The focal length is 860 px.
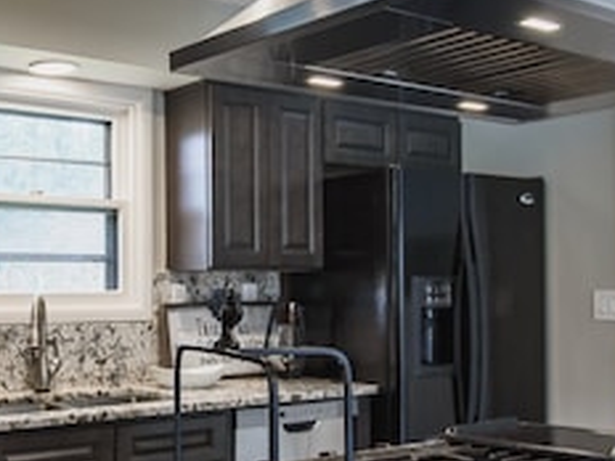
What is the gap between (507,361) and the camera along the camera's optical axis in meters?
4.12

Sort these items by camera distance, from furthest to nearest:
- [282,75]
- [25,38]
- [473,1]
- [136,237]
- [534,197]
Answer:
[534,197]
[136,237]
[25,38]
[282,75]
[473,1]

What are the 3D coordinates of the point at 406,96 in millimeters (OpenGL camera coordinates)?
(218, 307, -2056)

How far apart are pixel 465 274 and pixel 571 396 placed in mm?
920

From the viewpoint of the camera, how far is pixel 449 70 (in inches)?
73.6

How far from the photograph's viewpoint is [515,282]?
4197 mm

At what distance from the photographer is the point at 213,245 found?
345 cm

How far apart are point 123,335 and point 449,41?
2310 mm

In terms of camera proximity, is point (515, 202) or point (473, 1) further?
point (515, 202)

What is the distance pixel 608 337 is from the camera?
13.7 ft

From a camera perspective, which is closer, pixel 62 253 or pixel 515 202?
pixel 62 253

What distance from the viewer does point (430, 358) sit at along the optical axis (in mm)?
3728

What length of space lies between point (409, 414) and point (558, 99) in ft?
5.84

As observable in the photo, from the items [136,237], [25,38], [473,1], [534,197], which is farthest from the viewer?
[534,197]

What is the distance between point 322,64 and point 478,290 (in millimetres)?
2317

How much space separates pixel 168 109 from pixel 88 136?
37 centimetres

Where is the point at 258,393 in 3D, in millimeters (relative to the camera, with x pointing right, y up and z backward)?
(-202, -642, -3343)

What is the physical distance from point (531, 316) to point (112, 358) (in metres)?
2.02

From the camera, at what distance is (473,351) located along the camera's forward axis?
3.85 meters

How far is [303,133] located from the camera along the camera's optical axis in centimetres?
376

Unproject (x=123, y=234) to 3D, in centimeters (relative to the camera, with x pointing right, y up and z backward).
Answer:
(-80, -2, -362)

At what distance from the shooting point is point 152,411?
9.39 feet

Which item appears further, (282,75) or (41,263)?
(41,263)
